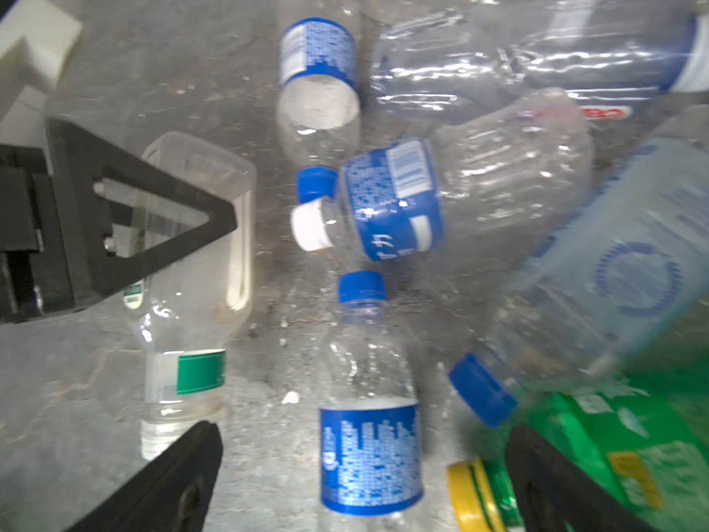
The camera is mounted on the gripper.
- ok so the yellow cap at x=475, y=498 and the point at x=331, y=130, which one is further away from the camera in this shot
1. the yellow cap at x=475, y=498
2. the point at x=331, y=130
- 2. the point at x=331, y=130
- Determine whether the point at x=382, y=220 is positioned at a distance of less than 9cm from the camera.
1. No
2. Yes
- 1. No
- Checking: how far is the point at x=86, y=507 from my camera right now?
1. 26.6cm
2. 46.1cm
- 1. 26.6cm
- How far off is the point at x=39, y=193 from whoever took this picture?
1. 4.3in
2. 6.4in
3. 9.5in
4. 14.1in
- 1. 4.3in
